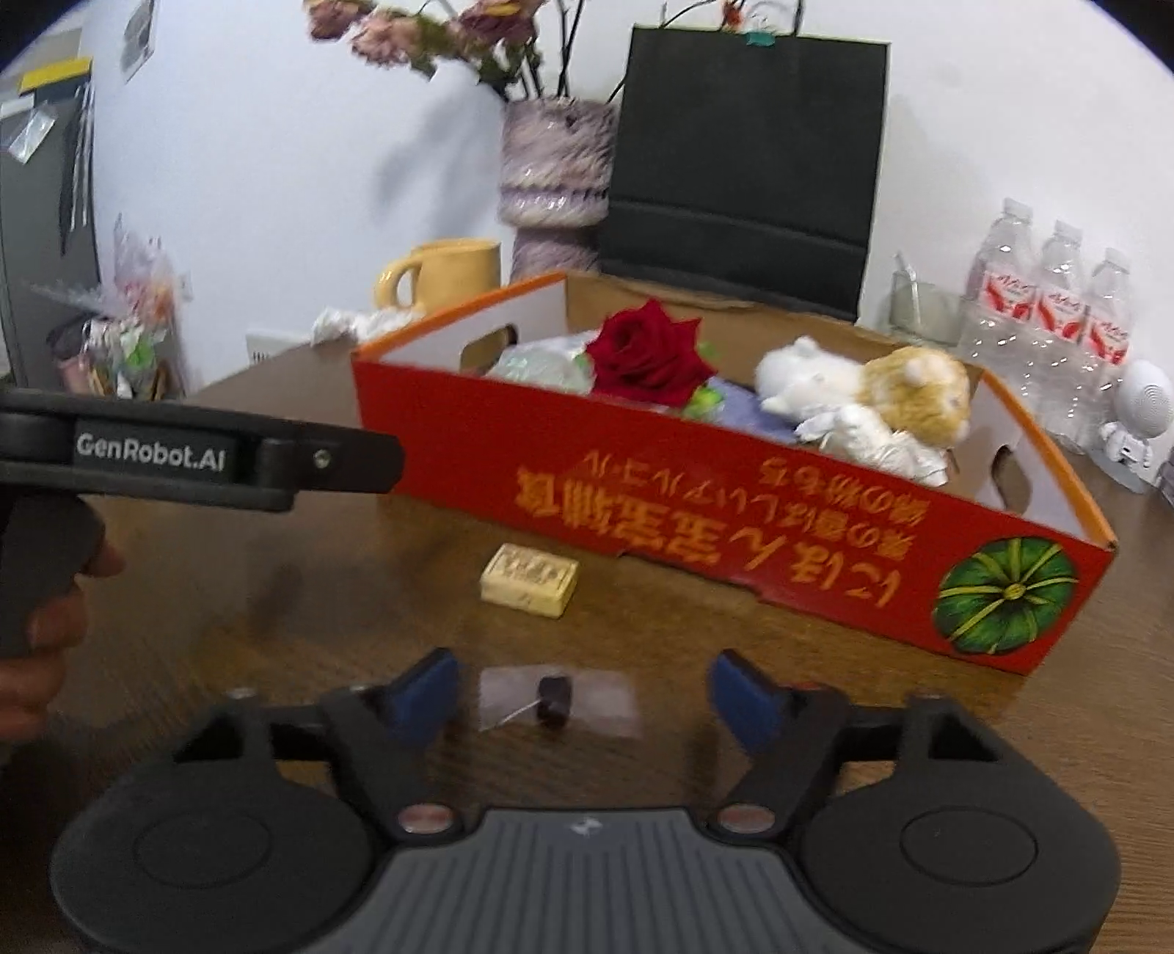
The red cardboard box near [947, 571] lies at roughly 0.16 m from the camera.
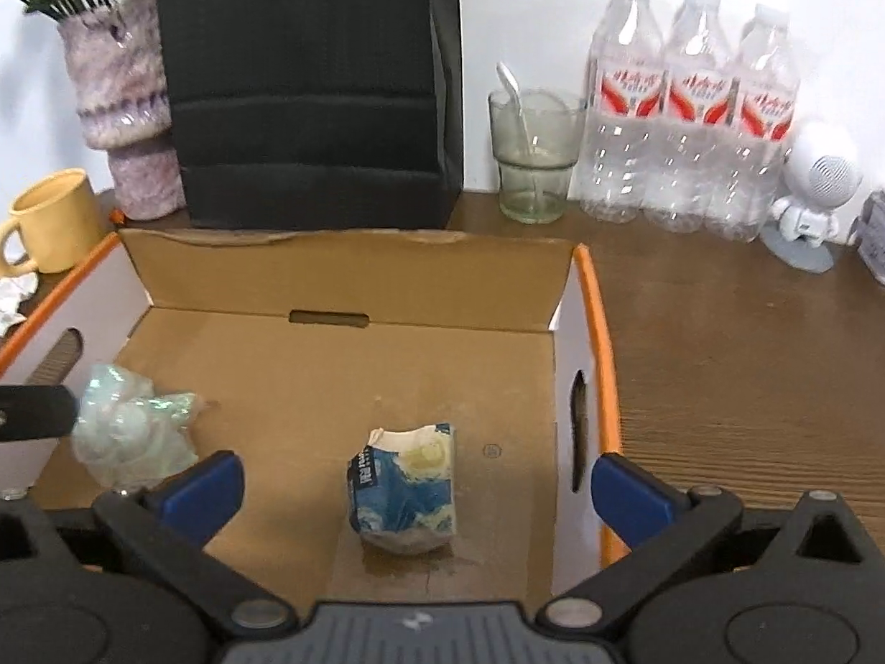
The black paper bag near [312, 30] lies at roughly 0.36 m from the camera.
